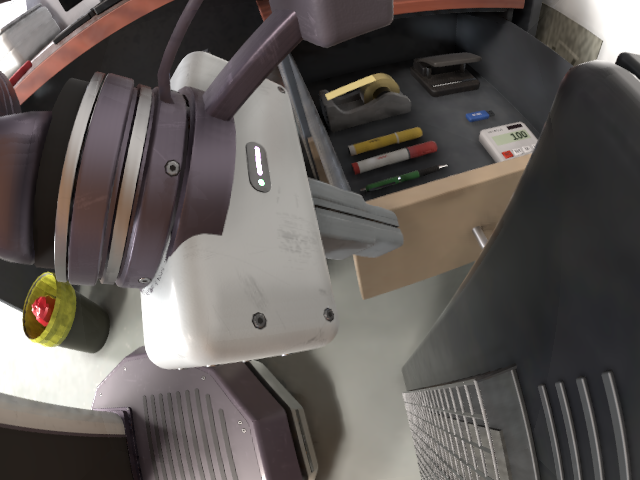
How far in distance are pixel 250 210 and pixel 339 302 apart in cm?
72.7

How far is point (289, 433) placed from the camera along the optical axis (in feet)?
1.583

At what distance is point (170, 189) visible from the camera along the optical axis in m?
0.065

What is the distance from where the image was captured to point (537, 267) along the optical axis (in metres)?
0.083

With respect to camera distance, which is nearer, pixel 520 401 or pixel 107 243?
pixel 107 243

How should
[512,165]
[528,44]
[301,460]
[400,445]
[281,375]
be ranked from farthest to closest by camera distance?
[281,375] > [400,445] > [301,460] > [528,44] > [512,165]

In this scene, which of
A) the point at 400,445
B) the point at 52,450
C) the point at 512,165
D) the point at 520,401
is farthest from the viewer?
the point at 400,445

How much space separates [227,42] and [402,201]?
1.058m

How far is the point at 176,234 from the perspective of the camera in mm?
66

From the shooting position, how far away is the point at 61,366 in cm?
82.7

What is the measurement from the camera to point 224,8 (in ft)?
2.639

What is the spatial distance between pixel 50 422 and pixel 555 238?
60.8 centimetres

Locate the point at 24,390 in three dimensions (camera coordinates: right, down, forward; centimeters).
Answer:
(-131.3, 66.9, 79.4)

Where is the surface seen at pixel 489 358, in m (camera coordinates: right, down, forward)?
(0.088, 0.062, 0.136)

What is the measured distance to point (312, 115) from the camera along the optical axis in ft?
1.090

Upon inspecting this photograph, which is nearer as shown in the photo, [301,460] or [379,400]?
[301,460]

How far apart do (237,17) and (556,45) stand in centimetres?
96.0

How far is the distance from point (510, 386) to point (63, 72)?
1.415 m

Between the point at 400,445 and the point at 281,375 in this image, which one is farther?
the point at 281,375

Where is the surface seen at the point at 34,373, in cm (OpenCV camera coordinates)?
(-123.1, 57.6, 82.9)

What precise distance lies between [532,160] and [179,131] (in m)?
0.099

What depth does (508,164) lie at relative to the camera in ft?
0.696

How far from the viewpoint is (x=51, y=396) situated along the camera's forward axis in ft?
2.523
